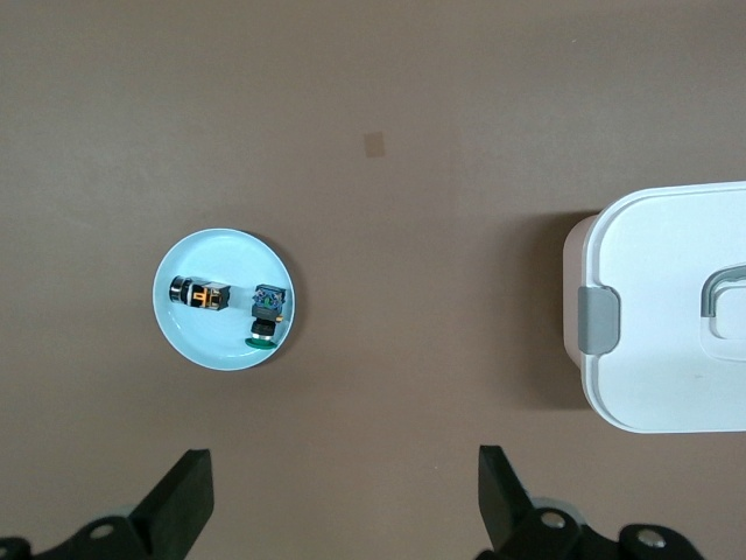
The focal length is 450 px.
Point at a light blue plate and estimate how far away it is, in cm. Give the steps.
Location: (229, 257)
Edges: (153, 299), (294, 299)
Size in pixels = 294 − 153 = 141 px
Physical size ≈ 18.4 cm
Depth = focal length × physical size ÷ size in pixels = 450 × 18.4 ÷ 141 = 58.7 cm
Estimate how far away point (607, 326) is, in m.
0.42
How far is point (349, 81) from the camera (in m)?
0.55
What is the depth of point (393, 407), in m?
0.60
